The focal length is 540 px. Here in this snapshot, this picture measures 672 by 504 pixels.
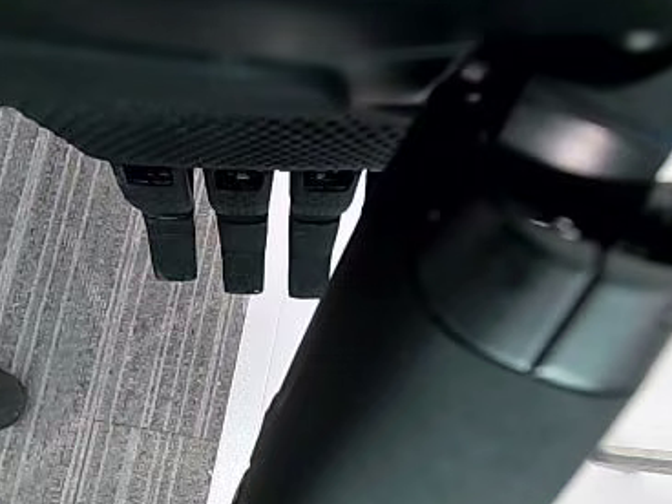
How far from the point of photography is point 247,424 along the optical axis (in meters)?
0.598

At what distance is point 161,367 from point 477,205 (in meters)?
0.636

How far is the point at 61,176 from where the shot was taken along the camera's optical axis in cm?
61.0

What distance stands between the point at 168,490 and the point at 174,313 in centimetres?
21.5

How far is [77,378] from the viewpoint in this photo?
0.571m

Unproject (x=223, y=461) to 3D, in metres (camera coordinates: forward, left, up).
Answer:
(0.616, 0.133, -0.250)

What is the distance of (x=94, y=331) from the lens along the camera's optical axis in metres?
0.591

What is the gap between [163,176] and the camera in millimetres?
118

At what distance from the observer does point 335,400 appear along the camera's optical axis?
0.184ft

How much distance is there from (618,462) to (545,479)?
9.81 inches

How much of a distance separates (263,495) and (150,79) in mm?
49

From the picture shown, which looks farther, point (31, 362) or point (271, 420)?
point (31, 362)

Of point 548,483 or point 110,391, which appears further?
point 110,391

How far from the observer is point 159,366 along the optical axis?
62.7 centimetres

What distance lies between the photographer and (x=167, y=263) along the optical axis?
158 mm

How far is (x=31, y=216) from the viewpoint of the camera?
22.94 inches

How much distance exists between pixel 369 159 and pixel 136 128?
0.035 meters

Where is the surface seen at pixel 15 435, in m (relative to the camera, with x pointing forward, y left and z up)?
(0.524, 0.339, -0.192)

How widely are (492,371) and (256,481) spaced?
0.034m

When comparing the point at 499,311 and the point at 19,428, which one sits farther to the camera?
the point at 19,428

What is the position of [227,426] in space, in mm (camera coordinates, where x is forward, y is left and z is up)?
(640, 133, -214)
